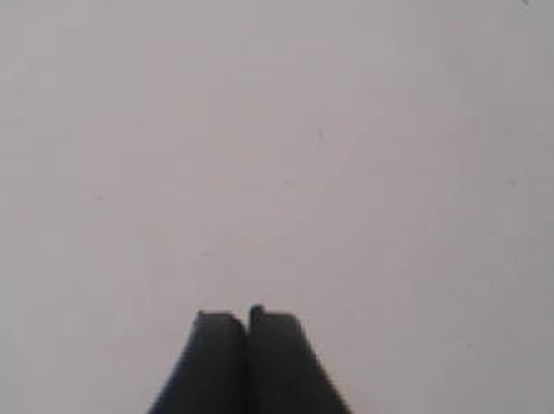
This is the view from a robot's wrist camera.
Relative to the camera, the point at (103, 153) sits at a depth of 34 centimetres.
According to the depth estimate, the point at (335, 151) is 33 centimetres from the camera.
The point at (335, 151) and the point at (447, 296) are 7 centimetres apart.
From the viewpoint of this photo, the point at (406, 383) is 26 centimetres away.
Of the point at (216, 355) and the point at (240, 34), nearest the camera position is the point at (216, 355).
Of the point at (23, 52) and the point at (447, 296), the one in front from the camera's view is the point at (447, 296).
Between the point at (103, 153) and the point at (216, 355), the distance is 24 centimetres.
